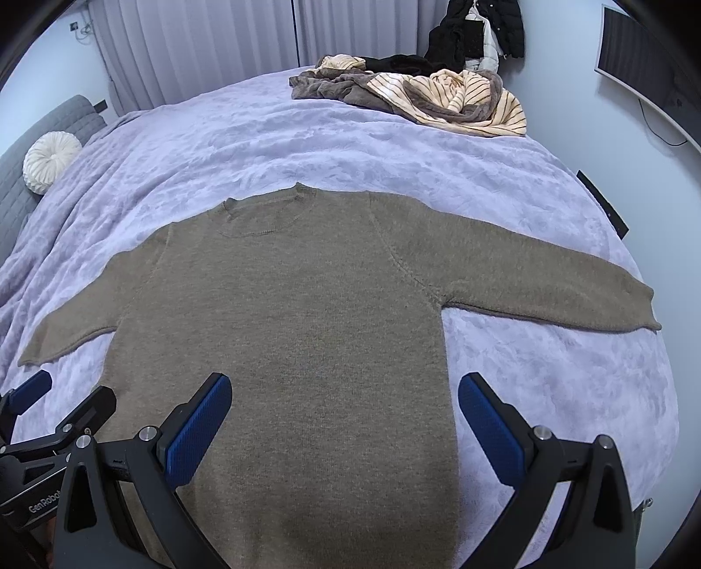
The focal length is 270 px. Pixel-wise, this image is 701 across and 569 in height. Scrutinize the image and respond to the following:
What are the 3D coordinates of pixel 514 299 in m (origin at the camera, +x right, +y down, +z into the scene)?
(0.188, 0.001, 0.253)

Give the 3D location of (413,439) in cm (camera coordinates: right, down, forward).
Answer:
(5.6, 11.3, 18.9)

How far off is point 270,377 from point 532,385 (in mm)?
250

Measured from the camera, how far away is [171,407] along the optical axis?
21.3 centimetres

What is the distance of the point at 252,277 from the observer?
304 millimetres

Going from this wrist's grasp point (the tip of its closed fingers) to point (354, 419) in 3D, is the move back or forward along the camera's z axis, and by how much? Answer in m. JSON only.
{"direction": "forward", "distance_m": 0.076}

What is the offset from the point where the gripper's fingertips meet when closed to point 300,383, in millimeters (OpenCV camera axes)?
(-39, 38, 98)

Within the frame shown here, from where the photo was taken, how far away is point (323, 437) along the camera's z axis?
0.20 metres

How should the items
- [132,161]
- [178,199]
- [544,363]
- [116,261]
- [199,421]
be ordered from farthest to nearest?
[132,161], [178,199], [116,261], [544,363], [199,421]

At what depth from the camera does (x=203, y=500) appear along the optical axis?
160 mm

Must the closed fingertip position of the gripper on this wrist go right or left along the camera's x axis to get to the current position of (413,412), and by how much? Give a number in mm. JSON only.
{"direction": "right", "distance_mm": 57}

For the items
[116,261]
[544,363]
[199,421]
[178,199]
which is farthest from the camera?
[178,199]

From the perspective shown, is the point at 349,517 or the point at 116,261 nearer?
the point at 349,517

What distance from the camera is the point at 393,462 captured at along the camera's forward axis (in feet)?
0.59

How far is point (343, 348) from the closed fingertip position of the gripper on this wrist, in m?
0.12

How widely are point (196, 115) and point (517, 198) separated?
112.4cm

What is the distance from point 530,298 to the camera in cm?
24.9

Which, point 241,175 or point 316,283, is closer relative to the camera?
point 316,283

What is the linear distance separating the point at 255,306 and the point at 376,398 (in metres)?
0.16

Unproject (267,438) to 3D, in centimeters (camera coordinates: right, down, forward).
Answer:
(-6.4, 11.7, 19.7)

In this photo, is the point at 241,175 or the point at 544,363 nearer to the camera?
the point at 544,363

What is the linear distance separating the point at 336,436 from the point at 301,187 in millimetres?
334

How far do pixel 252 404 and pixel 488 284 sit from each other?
0.886ft

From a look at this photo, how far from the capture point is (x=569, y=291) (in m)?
0.24

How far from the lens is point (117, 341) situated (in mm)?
265

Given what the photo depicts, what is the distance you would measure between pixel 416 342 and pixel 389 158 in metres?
0.32

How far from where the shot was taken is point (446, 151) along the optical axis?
408mm
